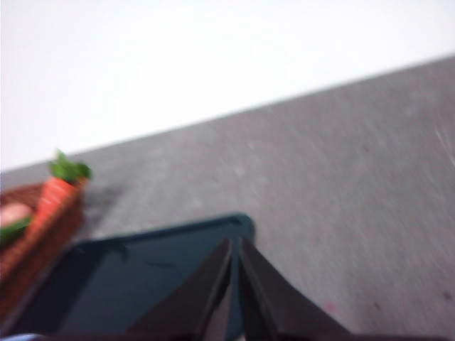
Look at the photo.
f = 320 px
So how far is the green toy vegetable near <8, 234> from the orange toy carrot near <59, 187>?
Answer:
11.0 cm
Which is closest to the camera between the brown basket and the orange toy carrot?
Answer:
the brown basket
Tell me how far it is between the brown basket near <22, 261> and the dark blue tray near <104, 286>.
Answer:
10.7 cm
